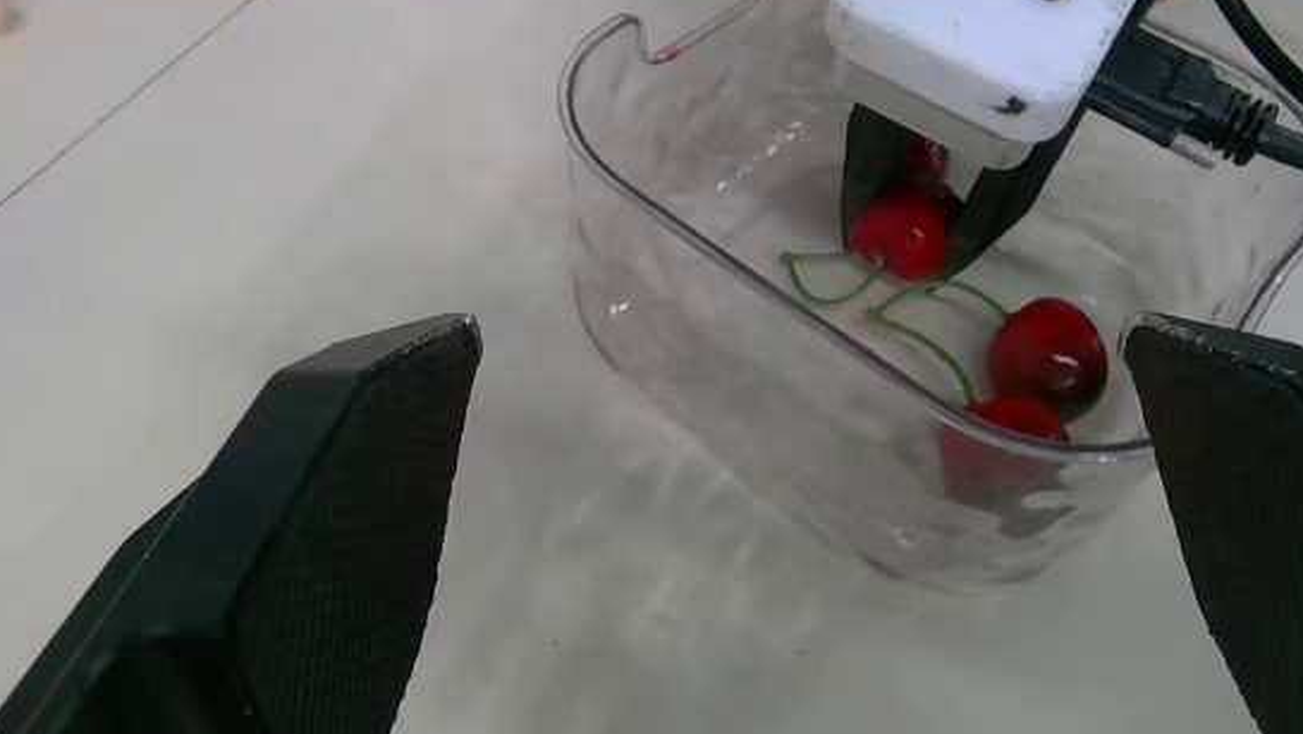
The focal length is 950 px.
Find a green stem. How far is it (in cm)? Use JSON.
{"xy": [876, 312], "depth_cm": 26.6}
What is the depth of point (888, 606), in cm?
21.5
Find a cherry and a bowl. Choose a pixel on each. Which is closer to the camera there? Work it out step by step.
Cherry: pixel (1045, 352), depth ≈ 22.8 cm
Bowl: pixel (706, 142), depth ≈ 29.6 cm
Comparison: 22.8 < 29.6
Closer to the camera: cherry
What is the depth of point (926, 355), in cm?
25.8
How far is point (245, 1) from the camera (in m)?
0.340
